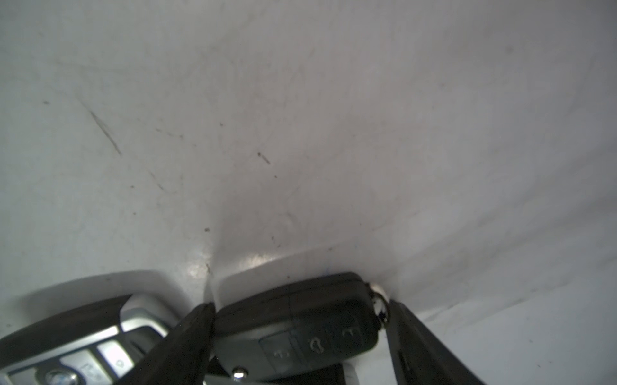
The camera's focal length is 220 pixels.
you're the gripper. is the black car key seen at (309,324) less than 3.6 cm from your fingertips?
yes
